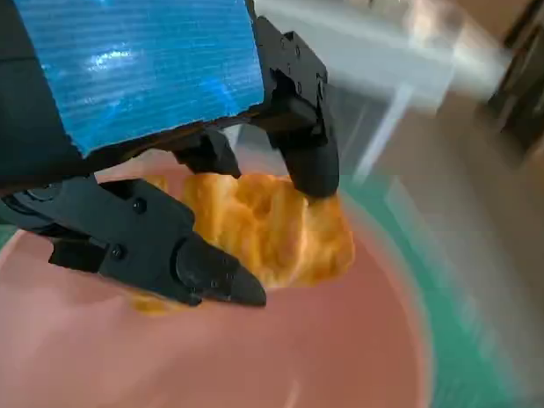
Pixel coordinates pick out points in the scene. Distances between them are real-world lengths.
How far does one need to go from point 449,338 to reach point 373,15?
2.873ft

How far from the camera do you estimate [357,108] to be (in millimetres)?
1234

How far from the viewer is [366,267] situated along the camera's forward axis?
0.209 meters

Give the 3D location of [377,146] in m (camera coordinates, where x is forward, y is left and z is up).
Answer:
(1.314, -0.402, 0.219)

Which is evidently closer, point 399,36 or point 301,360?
point 301,360

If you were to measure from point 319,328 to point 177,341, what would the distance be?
0.092m

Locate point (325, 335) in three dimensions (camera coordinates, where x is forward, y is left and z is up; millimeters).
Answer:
(216, -34, -83)

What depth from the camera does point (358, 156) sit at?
4.499 ft

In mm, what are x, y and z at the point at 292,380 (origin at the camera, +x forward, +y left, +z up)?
(214, -13, -110)

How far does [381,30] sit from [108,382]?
94.3 cm

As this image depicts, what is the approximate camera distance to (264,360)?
222mm

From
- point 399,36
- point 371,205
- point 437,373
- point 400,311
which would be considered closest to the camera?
point 400,311

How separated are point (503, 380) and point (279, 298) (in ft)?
0.651

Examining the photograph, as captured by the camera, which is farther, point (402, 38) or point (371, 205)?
point (402, 38)

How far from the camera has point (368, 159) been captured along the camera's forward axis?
1.364 meters

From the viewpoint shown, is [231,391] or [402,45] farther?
[402,45]

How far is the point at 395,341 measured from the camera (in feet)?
0.579

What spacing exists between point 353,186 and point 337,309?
22.6 cm

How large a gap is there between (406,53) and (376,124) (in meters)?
0.377

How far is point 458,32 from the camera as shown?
95.2 centimetres

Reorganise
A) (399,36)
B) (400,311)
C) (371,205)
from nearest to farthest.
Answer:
(400,311)
(371,205)
(399,36)

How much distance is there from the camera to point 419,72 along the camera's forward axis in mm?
915

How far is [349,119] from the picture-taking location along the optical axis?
1.272 m
